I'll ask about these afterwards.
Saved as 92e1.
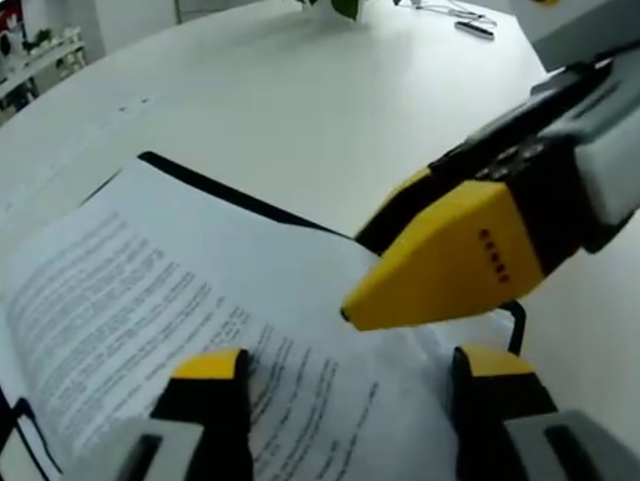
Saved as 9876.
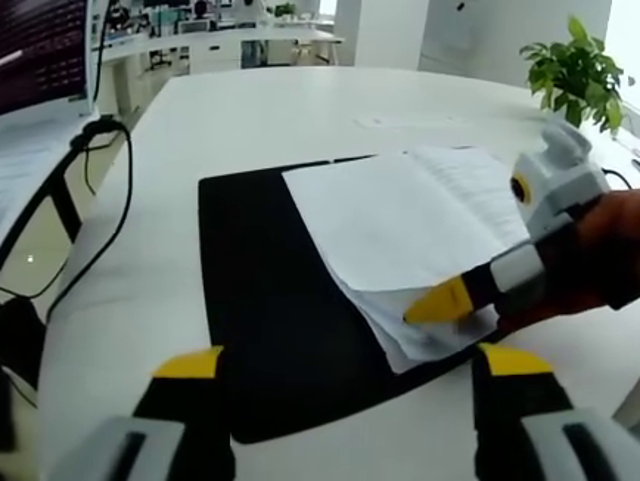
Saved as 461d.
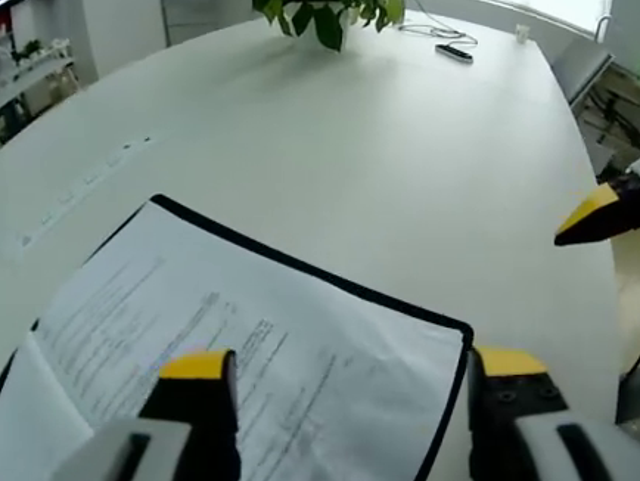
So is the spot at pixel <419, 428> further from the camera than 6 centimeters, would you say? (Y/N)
Y
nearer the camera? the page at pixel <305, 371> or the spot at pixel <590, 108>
the page at pixel <305, 371>
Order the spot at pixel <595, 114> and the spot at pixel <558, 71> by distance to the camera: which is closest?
the spot at pixel <558, 71>
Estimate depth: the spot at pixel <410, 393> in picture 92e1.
roughly 10.9 centimeters
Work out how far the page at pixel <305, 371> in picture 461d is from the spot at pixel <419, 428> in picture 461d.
roughly 7.4 centimeters
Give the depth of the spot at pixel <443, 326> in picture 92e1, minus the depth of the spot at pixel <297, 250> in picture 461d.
-12.2 centimeters
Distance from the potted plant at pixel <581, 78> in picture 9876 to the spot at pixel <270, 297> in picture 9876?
roughly 99.4 centimeters
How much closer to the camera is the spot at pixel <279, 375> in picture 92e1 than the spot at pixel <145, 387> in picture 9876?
6.4 centimeters
